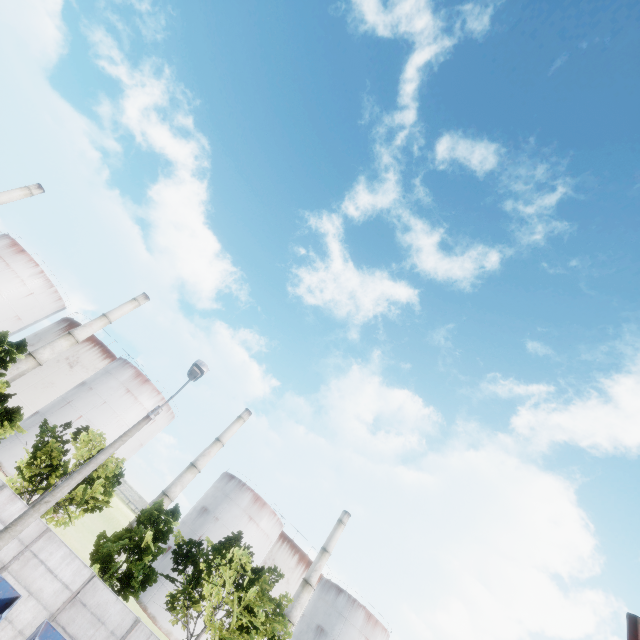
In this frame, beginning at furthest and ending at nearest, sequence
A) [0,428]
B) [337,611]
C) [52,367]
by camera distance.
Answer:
[52,367] > [337,611] > [0,428]

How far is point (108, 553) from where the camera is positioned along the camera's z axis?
739 inches

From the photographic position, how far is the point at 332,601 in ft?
164

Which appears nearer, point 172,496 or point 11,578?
point 11,578

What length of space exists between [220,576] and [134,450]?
104 feet

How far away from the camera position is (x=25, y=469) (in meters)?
16.6

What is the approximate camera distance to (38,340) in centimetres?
7688

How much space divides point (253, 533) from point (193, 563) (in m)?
27.5

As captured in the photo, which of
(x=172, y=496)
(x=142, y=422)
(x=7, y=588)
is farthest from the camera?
(x=172, y=496)

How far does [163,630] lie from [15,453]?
26.7 m

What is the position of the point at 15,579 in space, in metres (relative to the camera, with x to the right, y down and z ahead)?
(-13.48, 11.49, 14.16)

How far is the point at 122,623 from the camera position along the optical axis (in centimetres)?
1512

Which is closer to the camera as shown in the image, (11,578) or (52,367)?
(11,578)

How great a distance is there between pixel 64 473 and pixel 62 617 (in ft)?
26.6

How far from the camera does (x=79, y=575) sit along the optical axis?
49.7ft

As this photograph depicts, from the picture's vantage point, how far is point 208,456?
47812 millimetres

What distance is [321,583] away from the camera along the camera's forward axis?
53.8 metres

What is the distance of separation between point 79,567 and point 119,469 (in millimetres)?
5303

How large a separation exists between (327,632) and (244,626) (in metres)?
39.7

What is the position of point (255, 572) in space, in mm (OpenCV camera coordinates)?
(-4204, 16459, 20859)

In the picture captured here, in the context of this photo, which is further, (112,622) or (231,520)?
(231,520)

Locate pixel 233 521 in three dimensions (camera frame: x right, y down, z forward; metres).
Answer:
(-12.13, 28.26, 44.88)

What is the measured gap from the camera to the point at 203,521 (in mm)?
44750
